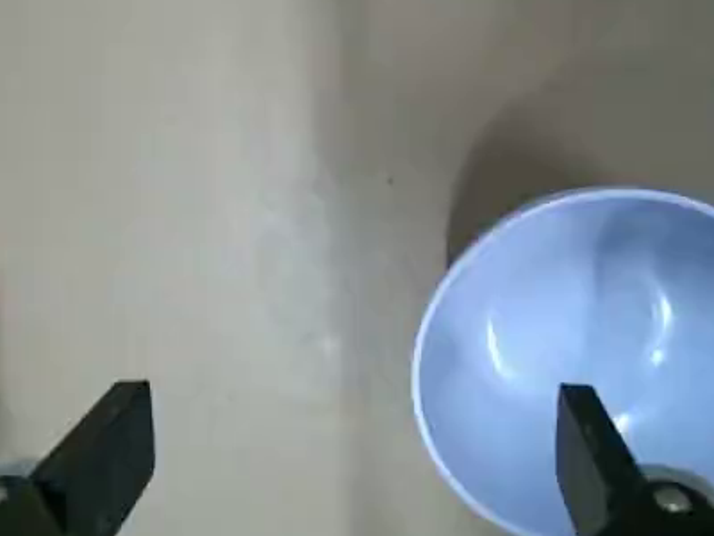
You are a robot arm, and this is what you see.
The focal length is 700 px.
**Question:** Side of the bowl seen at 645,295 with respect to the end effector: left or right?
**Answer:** Right.

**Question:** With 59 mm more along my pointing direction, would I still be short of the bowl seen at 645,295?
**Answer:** Yes.

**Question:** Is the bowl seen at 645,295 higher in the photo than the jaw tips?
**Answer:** Yes.

